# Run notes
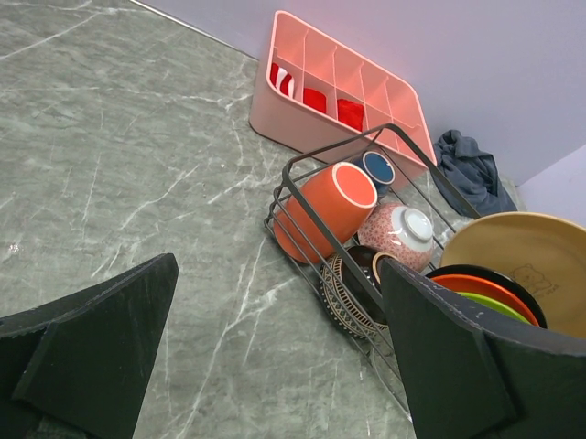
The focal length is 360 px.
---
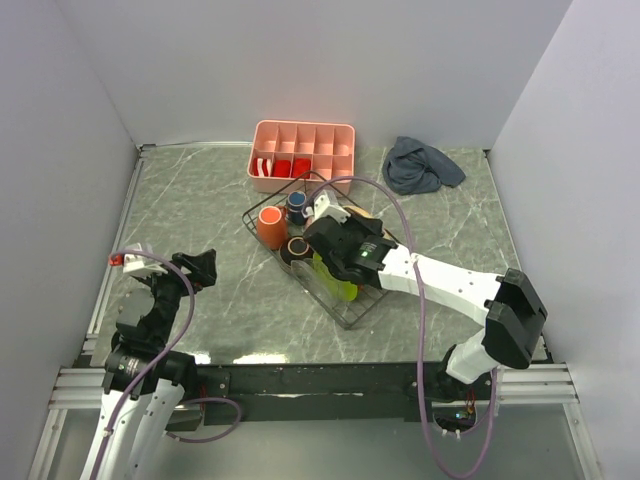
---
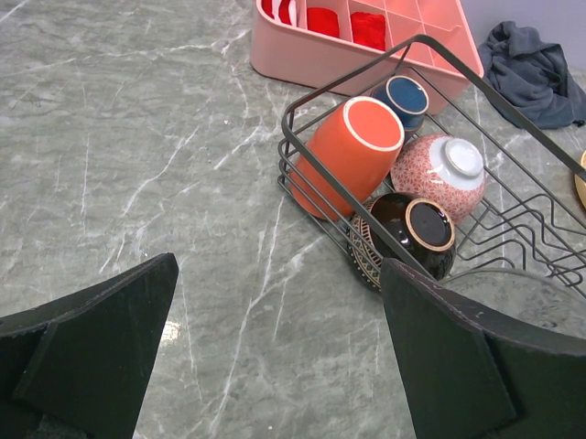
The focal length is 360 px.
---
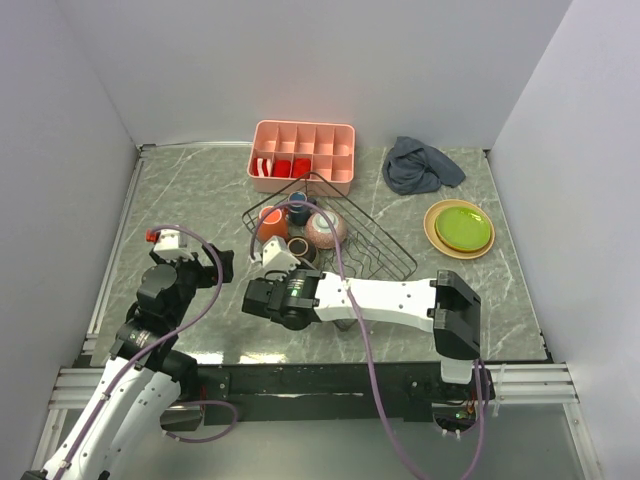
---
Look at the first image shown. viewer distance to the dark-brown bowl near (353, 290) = 38.0 cm
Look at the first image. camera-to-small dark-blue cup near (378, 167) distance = 44.7 cm
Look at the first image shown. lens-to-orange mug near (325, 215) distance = 35.8 cm
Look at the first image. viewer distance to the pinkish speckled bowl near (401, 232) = 45.7 cm
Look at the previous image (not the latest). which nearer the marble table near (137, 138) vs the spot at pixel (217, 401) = the spot at pixel (217, 401)
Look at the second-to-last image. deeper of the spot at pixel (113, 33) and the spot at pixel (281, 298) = the spot at pixel (113, 33)
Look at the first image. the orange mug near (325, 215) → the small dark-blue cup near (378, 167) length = 13.1 cm
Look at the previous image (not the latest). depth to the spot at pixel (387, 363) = 34.7 cm
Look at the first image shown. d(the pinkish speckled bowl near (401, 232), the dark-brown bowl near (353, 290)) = 12.2 cm
